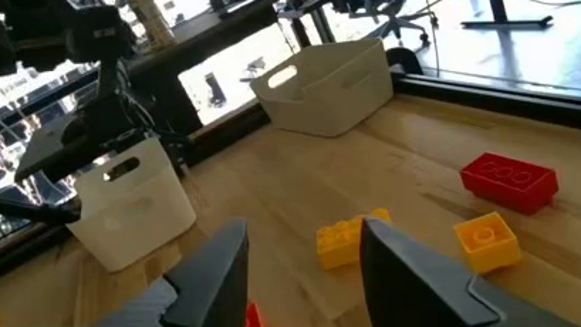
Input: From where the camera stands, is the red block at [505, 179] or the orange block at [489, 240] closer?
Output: the orange block
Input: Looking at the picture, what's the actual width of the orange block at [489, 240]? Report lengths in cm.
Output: around 3.2 centimeters
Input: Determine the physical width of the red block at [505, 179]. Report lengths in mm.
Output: around 38 millimeters
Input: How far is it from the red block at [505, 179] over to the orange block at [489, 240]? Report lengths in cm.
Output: around 6.9 centimeters
